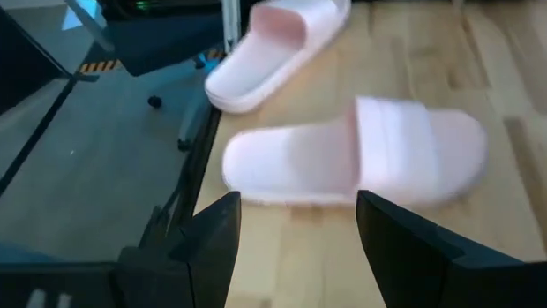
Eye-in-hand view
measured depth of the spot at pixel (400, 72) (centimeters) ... 35.4
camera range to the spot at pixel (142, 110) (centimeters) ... 153.9
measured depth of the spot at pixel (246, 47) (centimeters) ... 38.2
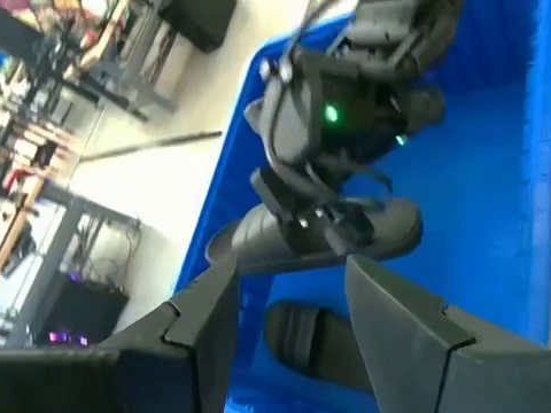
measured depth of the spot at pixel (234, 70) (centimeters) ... 317.1
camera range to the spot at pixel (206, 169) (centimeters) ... 281.5
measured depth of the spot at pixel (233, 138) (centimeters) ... 60.9
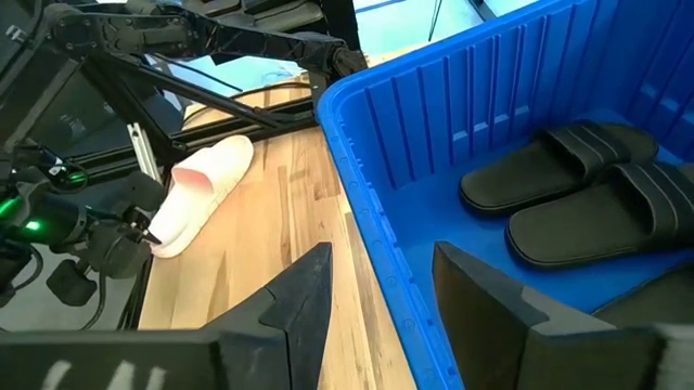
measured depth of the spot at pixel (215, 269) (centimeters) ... 52.4
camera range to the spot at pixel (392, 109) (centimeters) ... 42.3
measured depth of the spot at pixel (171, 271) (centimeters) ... 53.6
